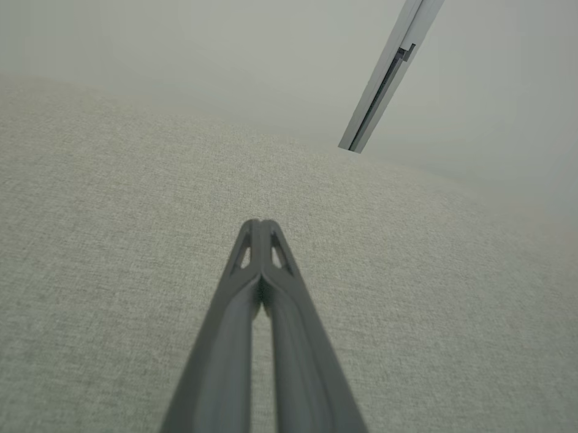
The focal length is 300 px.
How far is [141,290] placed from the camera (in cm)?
16.7

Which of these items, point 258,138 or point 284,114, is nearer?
point 258,138

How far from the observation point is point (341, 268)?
8.95 inches

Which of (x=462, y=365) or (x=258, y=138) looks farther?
(x=258, y=138)

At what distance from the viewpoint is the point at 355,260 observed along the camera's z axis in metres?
0.238

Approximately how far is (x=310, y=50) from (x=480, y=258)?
516 mm

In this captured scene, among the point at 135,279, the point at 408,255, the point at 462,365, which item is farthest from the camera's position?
the point at 408,255

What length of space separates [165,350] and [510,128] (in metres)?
0.879

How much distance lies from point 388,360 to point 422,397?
0.082 feet

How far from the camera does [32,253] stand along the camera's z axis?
0.161m

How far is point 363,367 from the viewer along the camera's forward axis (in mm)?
177

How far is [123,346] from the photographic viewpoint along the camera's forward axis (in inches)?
5.65

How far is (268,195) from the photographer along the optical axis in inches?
10.67

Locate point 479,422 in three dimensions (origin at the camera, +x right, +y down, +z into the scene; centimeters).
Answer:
(10.9, 11.8, 17.5)

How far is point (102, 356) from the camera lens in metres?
0.137

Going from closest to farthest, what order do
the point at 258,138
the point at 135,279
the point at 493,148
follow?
the point at 135,279 → the point at 258,138 → the point at 493,148

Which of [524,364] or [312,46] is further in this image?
[312,46]

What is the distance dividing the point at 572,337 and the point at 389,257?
0.165m

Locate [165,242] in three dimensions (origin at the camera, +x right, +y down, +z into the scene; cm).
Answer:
(-8.3, 1.7, 19.6)

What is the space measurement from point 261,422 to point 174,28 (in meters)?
0.681

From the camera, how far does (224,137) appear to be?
1.129 ft

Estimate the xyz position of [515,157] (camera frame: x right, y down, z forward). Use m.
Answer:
(0.575, -0.152, 0.780)

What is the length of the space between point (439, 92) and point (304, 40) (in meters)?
0.322
